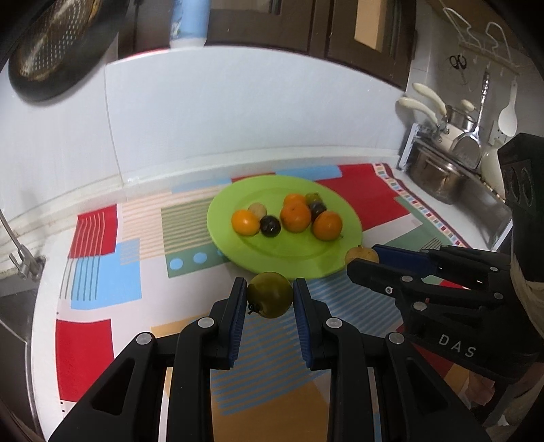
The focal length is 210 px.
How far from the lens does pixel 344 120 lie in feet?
1.28

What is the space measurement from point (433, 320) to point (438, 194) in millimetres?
572

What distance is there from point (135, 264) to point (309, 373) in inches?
9.20

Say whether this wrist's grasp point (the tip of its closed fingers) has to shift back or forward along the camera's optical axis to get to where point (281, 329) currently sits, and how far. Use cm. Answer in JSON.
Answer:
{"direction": "forward", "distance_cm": 5.8}

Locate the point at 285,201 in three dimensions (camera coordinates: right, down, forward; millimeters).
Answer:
(23, -42, 305)

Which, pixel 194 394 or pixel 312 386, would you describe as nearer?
pixel 194 394

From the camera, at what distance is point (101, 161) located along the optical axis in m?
0.24

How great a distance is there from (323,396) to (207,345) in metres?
0.14

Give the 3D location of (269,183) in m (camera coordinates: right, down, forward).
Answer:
(0.001, -0.082, 0.356)

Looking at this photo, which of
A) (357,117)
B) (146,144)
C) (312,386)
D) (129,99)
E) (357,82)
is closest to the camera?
(312,386)

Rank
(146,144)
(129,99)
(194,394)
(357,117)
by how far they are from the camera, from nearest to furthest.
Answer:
(194,394), (129,99), (146,144), (357,117)

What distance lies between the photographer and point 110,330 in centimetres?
15.5

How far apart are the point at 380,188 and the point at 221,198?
13.92 inches

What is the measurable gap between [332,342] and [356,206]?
333 mm

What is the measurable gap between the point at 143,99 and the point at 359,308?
0.40 metres

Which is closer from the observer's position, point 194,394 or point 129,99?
point 194,394

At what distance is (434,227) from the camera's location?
345 millimetres

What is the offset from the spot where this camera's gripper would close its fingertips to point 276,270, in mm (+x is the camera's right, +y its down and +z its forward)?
(8, 8, 91)

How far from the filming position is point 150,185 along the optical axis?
0.980 feet

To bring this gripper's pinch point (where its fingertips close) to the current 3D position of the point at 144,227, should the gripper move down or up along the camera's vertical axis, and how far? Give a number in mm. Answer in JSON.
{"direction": "up", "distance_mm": 40}

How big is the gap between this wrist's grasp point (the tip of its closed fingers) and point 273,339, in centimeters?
8.5

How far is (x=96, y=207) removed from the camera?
264 mm

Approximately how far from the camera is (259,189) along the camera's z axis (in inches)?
13.49

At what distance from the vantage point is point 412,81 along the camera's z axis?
1.375 ft

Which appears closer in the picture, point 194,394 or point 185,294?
point 194,394

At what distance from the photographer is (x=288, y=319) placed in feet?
0.65

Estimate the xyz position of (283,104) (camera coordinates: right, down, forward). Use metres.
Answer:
(0.024, -0.221, 0.318)
